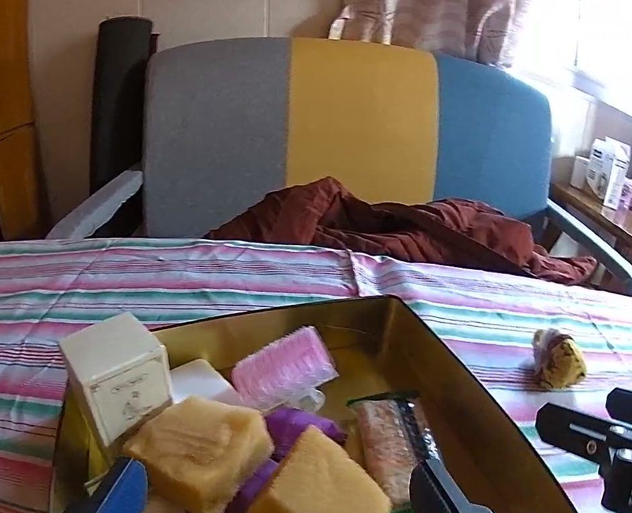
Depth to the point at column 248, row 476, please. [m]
0.192 m
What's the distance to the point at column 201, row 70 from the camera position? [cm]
97.3 cm
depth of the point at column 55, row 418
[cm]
26.4 cm
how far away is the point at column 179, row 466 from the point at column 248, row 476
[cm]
4.1 cm
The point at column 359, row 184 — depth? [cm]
103.9 cm
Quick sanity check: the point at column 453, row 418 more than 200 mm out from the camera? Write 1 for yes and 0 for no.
1
